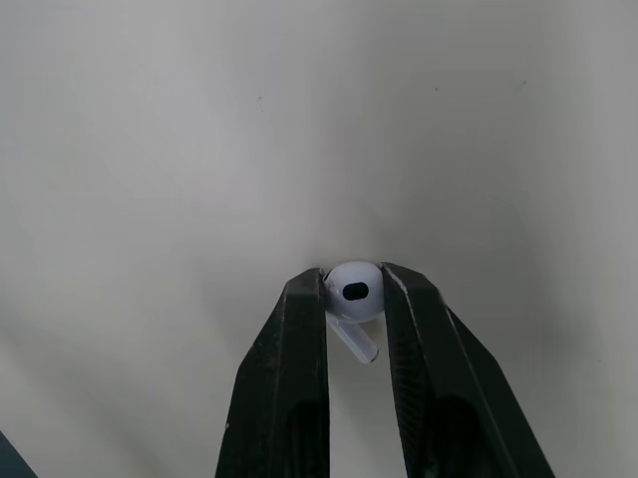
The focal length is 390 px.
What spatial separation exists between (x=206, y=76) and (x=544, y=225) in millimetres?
94

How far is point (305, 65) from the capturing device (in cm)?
9.1

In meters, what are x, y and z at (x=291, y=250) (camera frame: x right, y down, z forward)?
(-0.008, 0.003, 0.108)

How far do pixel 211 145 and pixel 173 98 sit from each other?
1.4 cm

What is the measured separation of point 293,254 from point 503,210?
0.188 feet

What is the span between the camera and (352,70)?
0.298 ft

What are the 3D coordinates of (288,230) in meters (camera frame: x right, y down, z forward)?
(-0.009, -0.003, 0.106)

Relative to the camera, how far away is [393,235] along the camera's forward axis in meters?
0.10

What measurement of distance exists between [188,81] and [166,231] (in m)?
0.04

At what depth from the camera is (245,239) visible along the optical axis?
10.8 centimetres

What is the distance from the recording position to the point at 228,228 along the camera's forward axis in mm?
108

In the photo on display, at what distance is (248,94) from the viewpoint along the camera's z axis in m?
0.09

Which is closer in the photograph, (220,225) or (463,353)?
(463,353)

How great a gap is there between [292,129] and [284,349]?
0.180ft

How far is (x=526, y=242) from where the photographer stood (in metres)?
0.10

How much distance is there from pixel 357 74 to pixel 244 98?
0.03 metres

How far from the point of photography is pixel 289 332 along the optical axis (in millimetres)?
71

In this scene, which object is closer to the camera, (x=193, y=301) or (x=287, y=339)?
(x=287, y=339)

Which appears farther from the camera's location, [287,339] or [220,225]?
[220,225]

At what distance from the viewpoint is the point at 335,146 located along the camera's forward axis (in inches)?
3.85

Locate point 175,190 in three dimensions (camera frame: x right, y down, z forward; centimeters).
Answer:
(-3.9, -1.4, 10.5)
